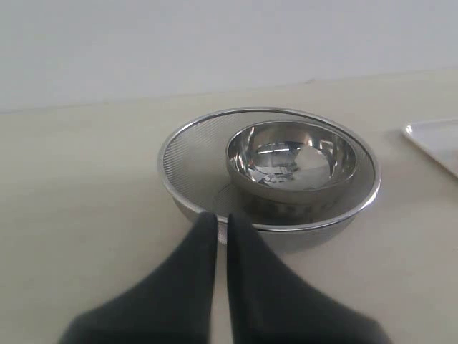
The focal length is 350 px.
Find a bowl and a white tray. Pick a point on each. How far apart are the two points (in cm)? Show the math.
Bowl: at (290, 164), depth: about 35.5 cm
White tray: at (436, 137), depth: about 52.1 cm
Gap across the image: about 24.5 cm
Depth gap = 52.1 - 35.5 = 16.6 cm
Total distance = sqrt(gap across the image^2 + depth gap^2) = sqrt(24.5^2 + 16.6^2) = 29.6 cm
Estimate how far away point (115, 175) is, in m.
0.440
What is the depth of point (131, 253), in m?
0.333
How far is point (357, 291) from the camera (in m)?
0.300
